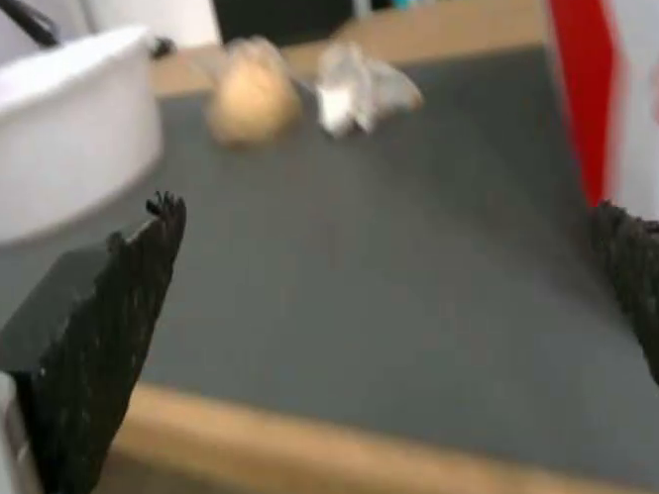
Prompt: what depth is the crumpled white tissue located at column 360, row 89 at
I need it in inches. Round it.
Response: 16

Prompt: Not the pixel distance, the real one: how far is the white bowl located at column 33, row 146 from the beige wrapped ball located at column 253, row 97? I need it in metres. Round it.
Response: 0.18

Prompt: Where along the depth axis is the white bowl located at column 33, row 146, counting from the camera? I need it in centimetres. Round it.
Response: 39

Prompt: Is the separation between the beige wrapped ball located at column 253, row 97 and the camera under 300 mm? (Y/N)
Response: N

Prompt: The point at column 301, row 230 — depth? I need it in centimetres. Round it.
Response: 33

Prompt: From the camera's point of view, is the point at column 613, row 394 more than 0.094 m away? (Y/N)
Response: Y

